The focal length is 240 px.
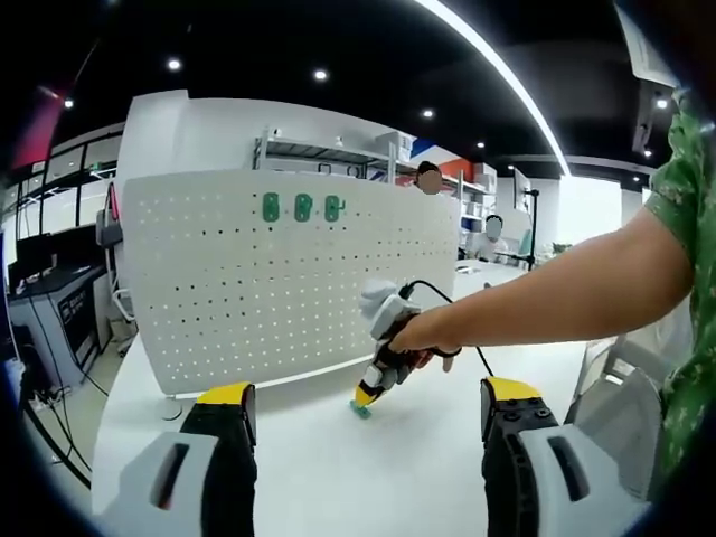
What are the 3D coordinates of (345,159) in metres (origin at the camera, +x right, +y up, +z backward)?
(-0.232, 1.419, -2.687)

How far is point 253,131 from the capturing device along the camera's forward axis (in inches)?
84.61

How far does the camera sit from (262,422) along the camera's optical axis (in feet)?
0.96

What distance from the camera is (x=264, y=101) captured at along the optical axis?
6.898ft

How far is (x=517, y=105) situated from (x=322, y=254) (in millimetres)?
3718

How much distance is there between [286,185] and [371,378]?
309 mm

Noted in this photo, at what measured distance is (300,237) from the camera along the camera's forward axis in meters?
0.36

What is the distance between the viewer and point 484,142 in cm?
365.8

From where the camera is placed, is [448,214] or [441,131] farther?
[441,131]

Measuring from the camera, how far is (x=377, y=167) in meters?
3.08

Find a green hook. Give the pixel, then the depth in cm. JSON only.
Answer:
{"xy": [359, 410], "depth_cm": 34.0}

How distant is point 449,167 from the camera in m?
4.08

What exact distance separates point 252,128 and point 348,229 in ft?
8.76

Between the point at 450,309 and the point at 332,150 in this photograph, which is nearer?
the point at 450,309

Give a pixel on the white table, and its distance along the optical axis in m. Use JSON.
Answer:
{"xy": [336, 469], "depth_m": 0.228}

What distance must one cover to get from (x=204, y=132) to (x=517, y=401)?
9.853 feet

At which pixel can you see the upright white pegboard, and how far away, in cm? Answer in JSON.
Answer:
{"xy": [281, 279], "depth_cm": 36.1}

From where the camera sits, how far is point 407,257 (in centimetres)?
50.3

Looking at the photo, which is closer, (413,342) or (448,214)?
(413,342)

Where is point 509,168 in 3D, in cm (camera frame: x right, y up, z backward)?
(343.5, 249.0, -440.1)
